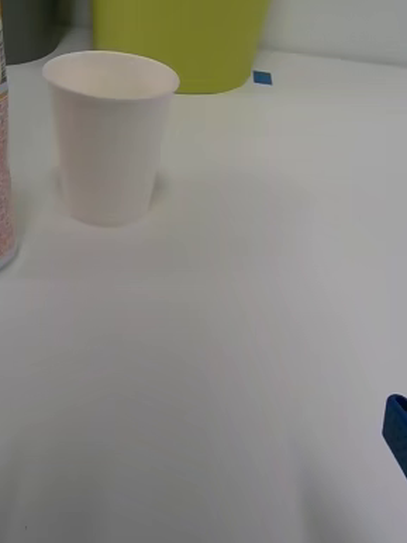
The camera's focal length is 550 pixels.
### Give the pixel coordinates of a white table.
(269, 367)

